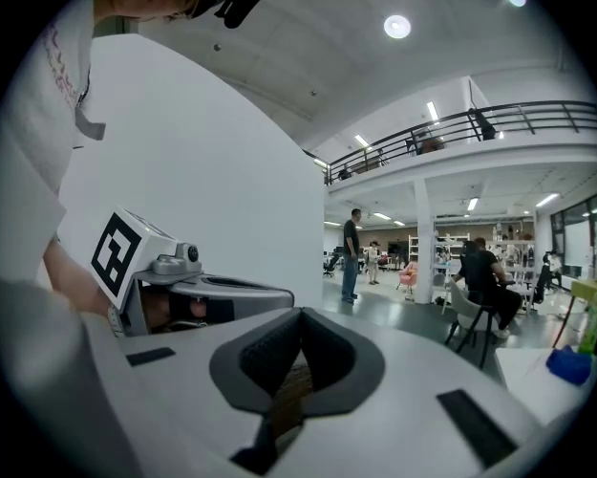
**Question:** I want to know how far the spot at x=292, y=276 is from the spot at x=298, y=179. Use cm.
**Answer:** About 109.5 centimetres apart.

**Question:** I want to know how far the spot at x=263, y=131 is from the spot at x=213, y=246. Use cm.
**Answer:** About 125.5 centimetres apart.

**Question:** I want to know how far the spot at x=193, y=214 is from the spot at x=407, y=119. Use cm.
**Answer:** About 663.3 centimetres apart.

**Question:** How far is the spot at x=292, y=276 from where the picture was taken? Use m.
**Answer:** Maybe 1.518 metres.

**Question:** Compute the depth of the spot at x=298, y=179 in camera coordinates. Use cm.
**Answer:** About 157.6 centimetres from the camera.

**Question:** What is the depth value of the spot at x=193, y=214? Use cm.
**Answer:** Approximately 92.6 centimetres.

